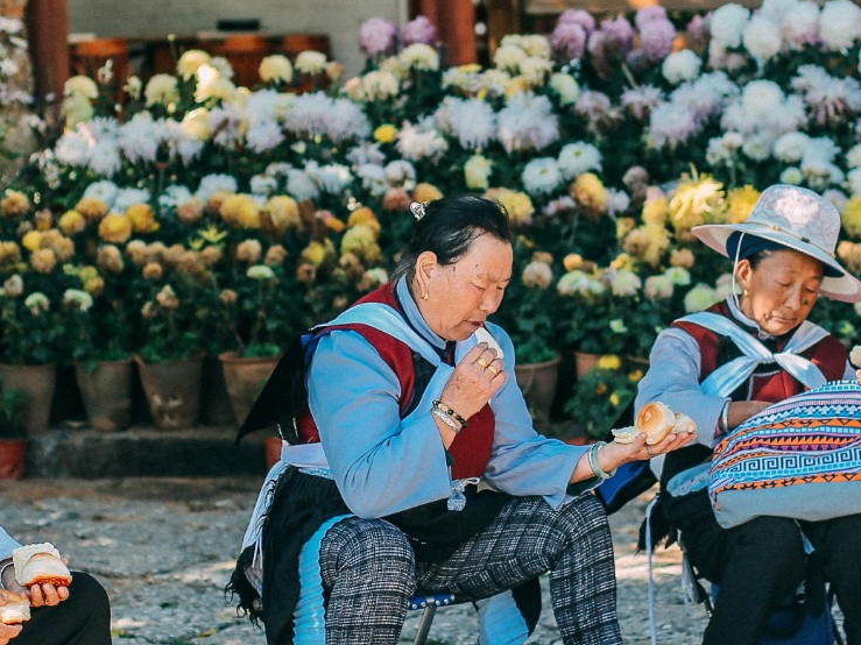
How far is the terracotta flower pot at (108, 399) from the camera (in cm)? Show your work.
Edges: (104, 360), (104, 431)
True span ≈ 26.9 cm
Span in pixels = 431 - 360 = 71 px
Focal length ≈ 2440 px
Distance from the camera = focal length × true span / span in pixels = 2440 × 26.9 / 71 = 924.5 cm
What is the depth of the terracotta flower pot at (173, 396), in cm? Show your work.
Edges: (168, 360), (168, 429)
True span ≈ 26.0 cm
Span in pixels = 429 - 360 = 69 px
Distance from the camera = focal length × true span / span in pixels = 2440 × 26.0 / 69 = 919.4 cm
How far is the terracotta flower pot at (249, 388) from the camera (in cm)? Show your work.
Edges: (238, 353), (238, 426)
True span ≈ 26.6 cm
Span in pixels = 426 - 353 = 73 px
Distance from the camera = focal length × true span / span in pixels = 2440 × 26.6 / 73 = 889.1 cm
